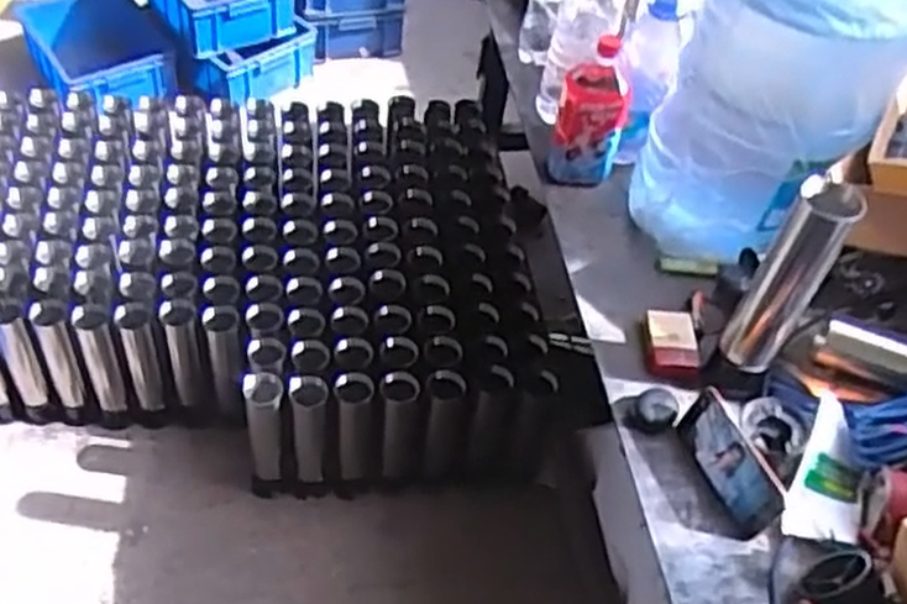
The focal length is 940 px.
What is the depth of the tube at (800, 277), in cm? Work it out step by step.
Endpoints: (845, 183), (732, 365)
Real span ≈ 24.0 cm
Apparent span = √((845 - 732)² + (365 - 183)²) = 214 px
Depth = focal length · real span / apparent span = 940 · 24.0 / 214 = 105.4 cm
